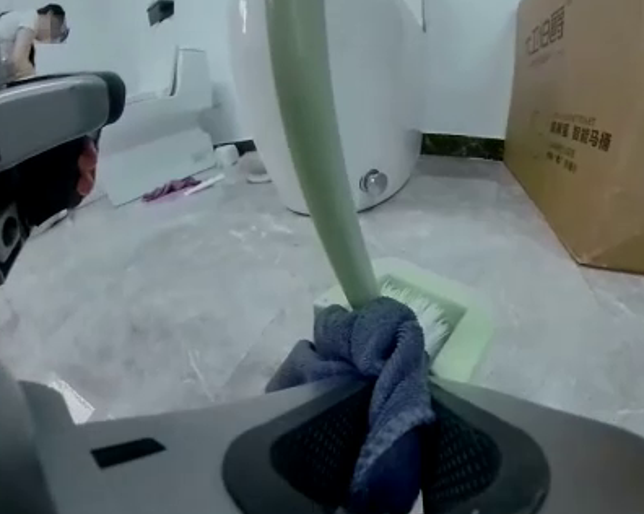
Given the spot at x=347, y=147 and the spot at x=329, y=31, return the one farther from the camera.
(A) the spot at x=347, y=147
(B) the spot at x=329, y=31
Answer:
A
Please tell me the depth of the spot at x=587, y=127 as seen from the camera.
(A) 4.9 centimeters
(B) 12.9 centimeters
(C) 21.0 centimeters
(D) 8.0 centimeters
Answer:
C
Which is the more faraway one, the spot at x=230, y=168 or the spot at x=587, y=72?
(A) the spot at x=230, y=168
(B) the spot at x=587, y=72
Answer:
A
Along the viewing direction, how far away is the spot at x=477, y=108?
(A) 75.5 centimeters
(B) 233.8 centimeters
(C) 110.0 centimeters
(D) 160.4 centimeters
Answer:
A
